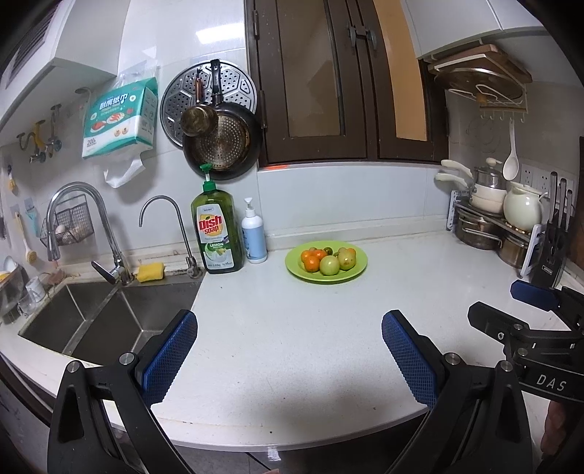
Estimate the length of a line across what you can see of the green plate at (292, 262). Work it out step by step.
Real size ≈ 22.1 cm
Edge pixels: (284, 261), (367, 261)
Size in pixels = 367 − 284 = 83 px
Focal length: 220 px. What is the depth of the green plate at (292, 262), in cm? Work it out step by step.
Depth = focal length × real size ÷ size in pixels = 220 × 22.1 ÷ 83 = 58.6 cm
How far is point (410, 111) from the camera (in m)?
0.64
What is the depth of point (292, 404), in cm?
25.8
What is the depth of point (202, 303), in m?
0.49
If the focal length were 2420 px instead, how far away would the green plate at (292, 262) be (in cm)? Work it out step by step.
Depth = focal length × real size ÷ size in pixels = 2420 × 22.1 ÷ 83 = 644.4 cm
